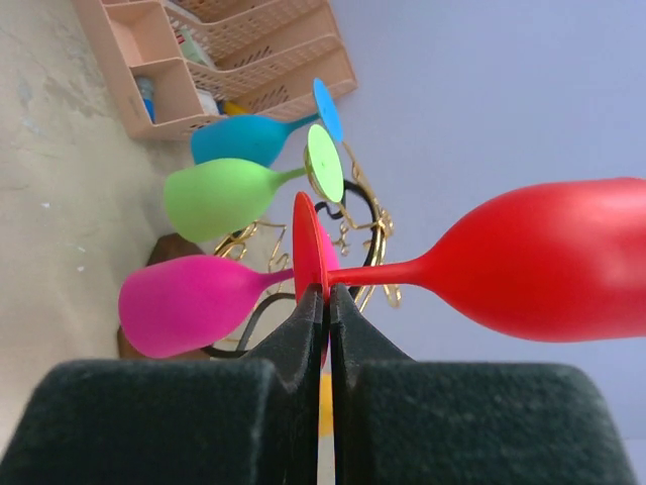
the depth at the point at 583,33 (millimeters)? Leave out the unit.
641
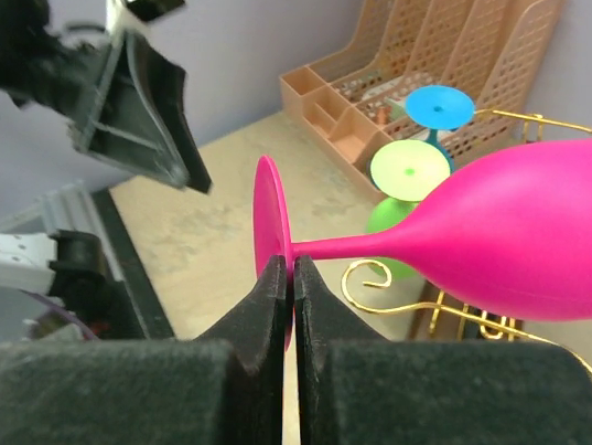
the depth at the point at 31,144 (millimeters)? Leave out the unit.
726
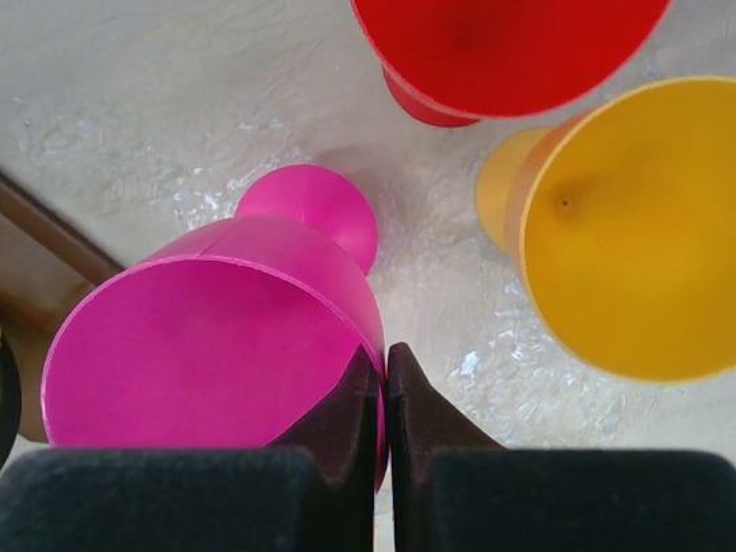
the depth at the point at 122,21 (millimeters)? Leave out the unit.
298
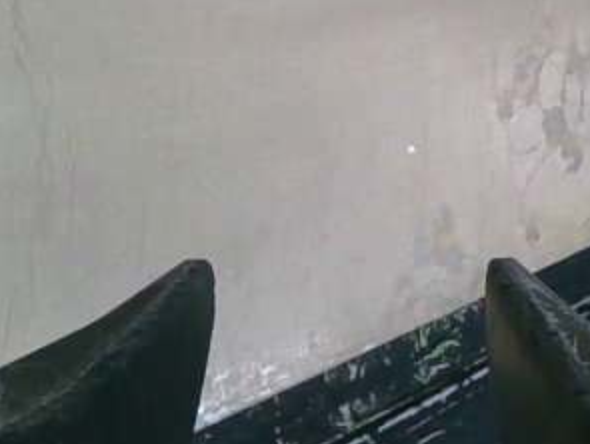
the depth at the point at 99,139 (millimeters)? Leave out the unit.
351
